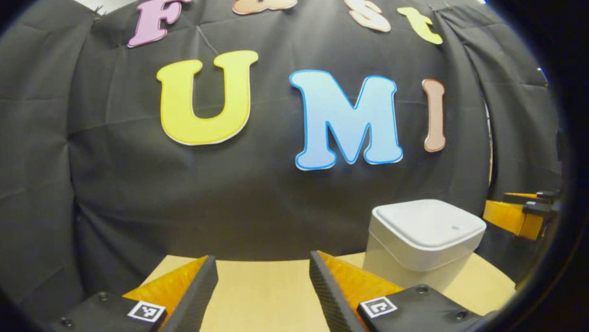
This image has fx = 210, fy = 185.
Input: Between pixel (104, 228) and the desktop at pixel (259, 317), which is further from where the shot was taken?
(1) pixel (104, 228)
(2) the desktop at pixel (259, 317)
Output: (1) pixel (104, 228)
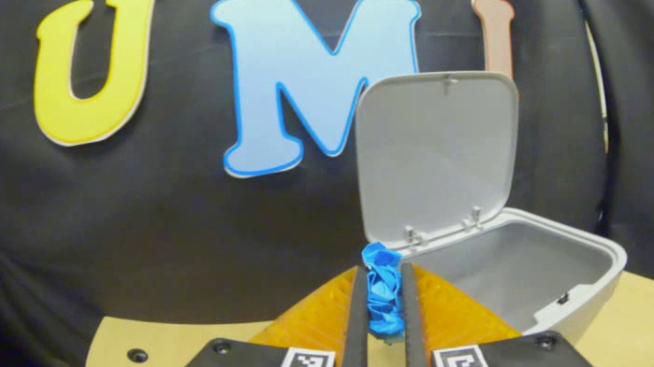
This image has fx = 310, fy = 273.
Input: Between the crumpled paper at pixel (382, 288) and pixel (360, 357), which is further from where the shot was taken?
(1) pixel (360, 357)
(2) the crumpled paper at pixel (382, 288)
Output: (2) the crumpled paper at pixel (382, 288)
